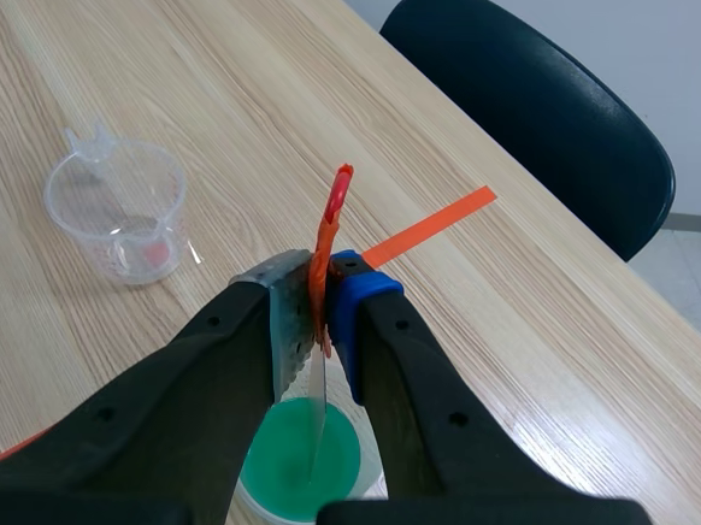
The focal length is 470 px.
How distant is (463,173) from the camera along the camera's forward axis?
20.42 inches

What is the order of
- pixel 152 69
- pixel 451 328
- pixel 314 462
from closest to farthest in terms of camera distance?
pixel 314 462 < pixel 451 328 < pixel 152 69

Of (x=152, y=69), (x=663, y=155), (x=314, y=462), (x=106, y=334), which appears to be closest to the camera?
(x=314, y=462)

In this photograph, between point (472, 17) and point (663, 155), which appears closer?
point (663, 155)

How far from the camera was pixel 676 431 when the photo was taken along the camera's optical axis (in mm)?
400

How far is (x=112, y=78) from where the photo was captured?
0.51m

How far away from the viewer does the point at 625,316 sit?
1.488 ft

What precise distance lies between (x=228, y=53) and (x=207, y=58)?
0.03 meters

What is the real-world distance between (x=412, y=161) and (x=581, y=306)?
9.02 inches

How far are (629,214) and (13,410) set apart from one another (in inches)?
23.01

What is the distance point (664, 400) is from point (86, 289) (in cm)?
50.9

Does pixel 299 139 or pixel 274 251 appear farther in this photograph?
pixel 299 139

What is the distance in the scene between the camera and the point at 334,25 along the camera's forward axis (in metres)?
0.62

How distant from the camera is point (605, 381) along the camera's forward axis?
41.4cm

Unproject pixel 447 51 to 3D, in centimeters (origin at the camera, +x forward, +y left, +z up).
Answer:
(59.9, -12.5, 27.3)

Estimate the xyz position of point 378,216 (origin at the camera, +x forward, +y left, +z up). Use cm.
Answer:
(47.1, -2.8, 4.6)

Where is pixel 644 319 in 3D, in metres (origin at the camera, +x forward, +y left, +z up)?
(0.455, -0.293, -0.057)

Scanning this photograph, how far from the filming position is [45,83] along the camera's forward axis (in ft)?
1.61

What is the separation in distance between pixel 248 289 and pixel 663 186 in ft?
1.70

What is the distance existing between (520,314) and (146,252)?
0.33 meters

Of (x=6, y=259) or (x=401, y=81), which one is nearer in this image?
(x=6, y=259)

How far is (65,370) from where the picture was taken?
0.35 meters

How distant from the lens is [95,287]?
0.39 metres
